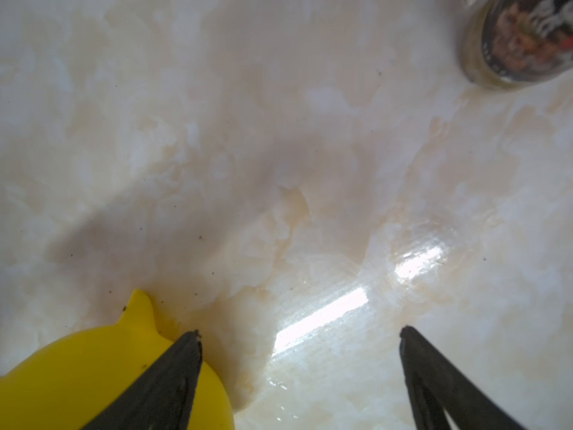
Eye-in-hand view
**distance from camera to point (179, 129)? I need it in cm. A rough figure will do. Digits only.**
13

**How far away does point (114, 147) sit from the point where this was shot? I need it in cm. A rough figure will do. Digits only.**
14

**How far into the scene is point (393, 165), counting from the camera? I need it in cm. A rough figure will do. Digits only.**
12

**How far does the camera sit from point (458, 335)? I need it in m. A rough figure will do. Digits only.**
0.13

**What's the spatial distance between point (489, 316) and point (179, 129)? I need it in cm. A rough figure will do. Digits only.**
19

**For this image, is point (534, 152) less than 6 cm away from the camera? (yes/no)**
no

